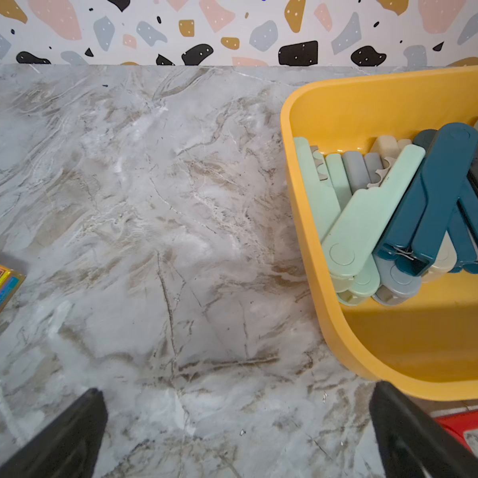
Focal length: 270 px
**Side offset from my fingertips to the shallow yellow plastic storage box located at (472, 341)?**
7 inches right

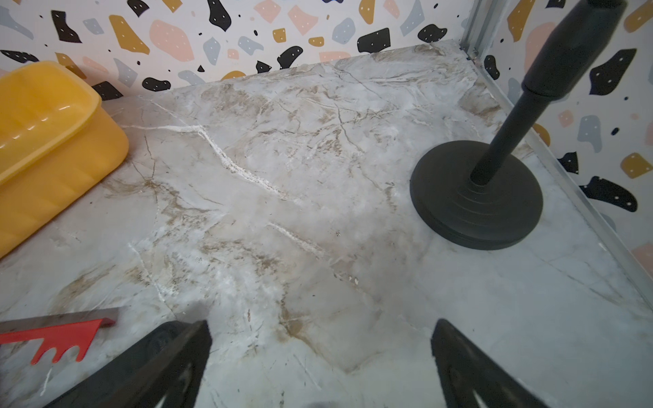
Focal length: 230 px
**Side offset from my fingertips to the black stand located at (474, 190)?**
6 inches right

